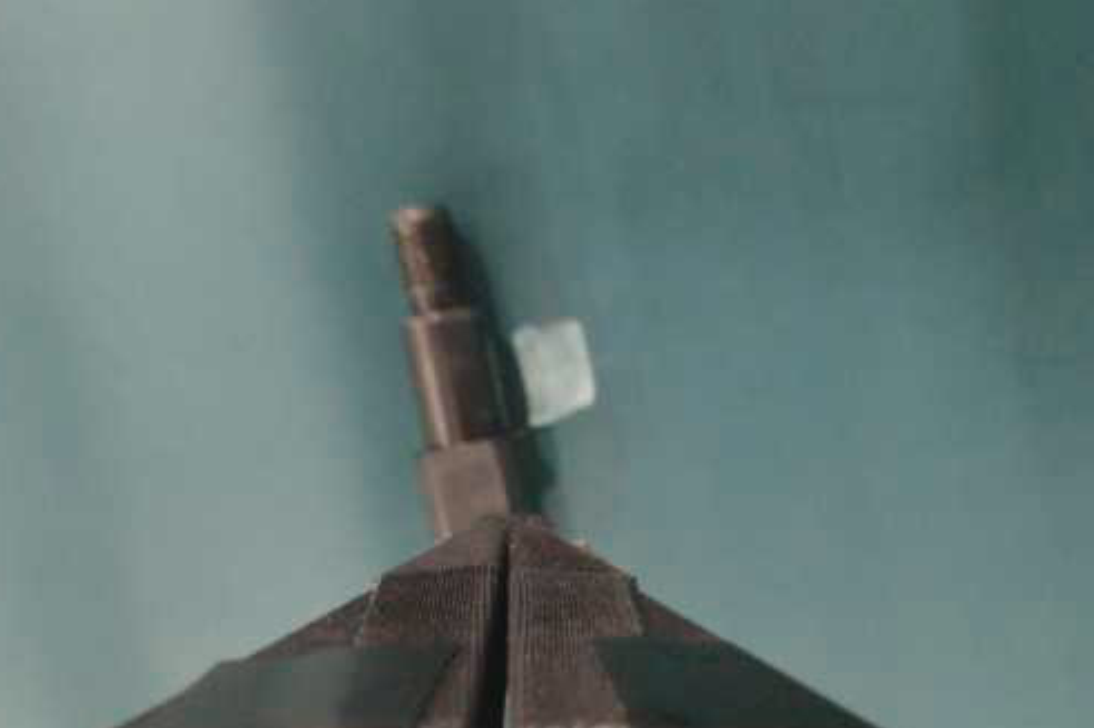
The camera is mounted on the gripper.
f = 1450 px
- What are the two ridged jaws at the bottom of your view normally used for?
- They are normally used for gripping and holding objects.
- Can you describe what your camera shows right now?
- A stepped metal part with a narrower tip lies on a blurry blue-green surface just beyond dark gripper jaws, with a small pale square piece beside it.
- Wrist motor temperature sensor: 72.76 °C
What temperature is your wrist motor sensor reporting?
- The wrist motor sensor reports 72.76 °C.
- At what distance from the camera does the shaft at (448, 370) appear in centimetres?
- 24 centimeters.
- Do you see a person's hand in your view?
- No, there is no hand in view.
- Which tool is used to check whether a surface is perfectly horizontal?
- A spirit level
